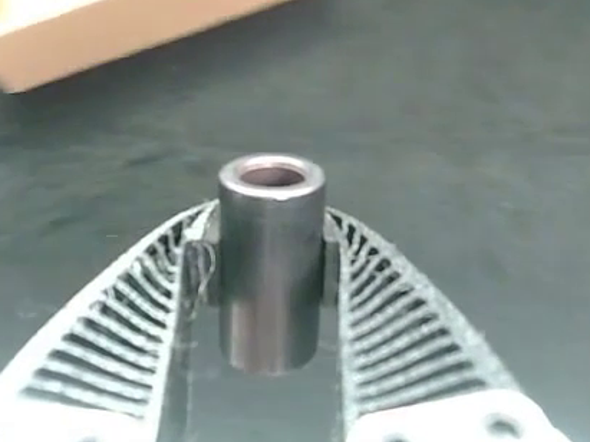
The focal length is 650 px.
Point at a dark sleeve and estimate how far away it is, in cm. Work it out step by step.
Pixel: (272, 280)
Edges: (263, 373), (276, 154)
Size in pixels = √((276 − 263)² + (373 − 154)²) = 219 px
Real size ≈ 4.2 cm
Depth = focal length × real size ÷ size in pixels = 650 × 4.2 ÷ 219 = 12.5 cm
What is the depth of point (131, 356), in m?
0.086
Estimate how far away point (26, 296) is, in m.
0.246
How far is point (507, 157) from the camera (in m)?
0.247
